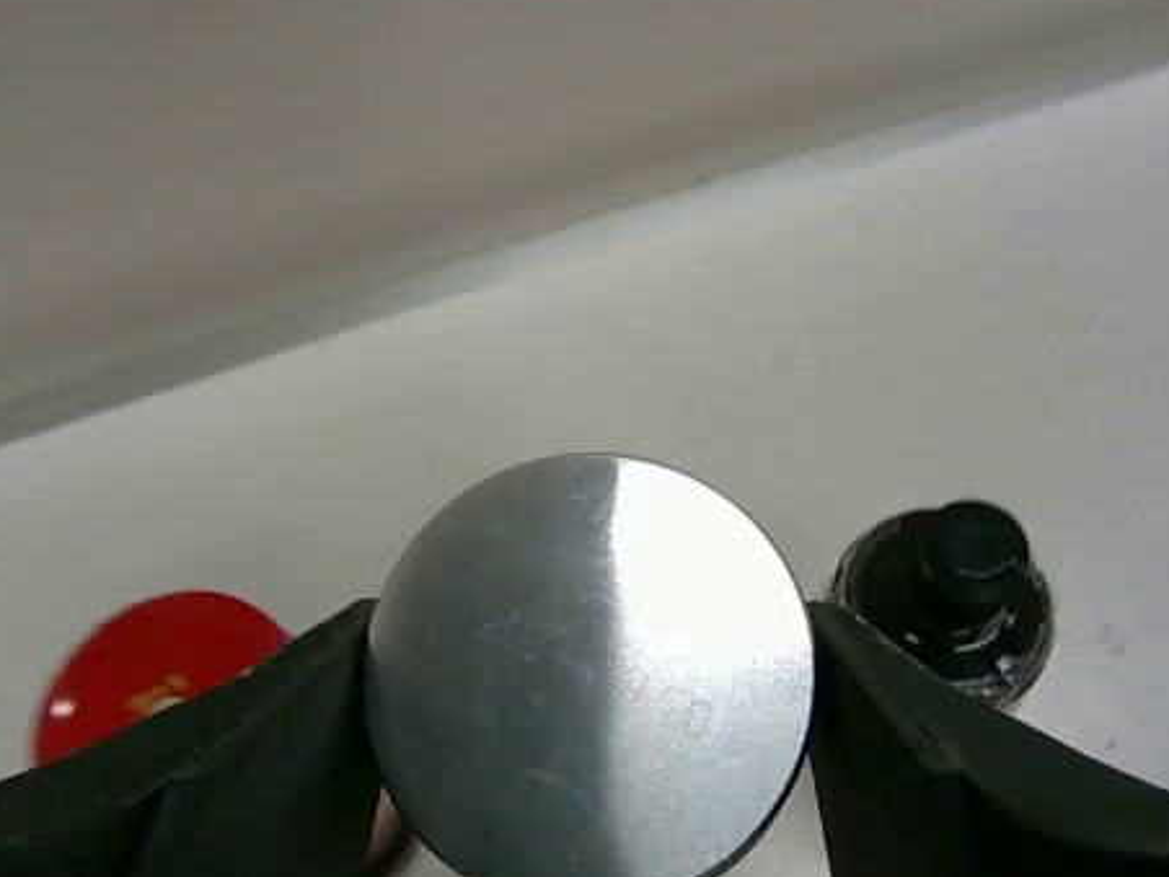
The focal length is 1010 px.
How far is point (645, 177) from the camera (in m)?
0.48
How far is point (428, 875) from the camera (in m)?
0.35
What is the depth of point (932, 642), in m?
0.25
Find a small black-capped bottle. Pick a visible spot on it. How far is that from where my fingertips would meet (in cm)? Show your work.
Where the fingertips would meet: at (598, 626), depth ≈ 14.9 cm
Small black-capped bottle: at (945, 578), depth ≈ 23.3 cm
Ahead = object depth − fingertip depth = 23.3 − 14.9 = 8.4 cm
Right of the fingertips ≈ 7.7 cm
Down from the fingertips ≈ -0.2 cm
Total distance = √(ahead² + right² + down²) = √(8.4² + 7.7² + (-0.2)²) = 11.4 cm
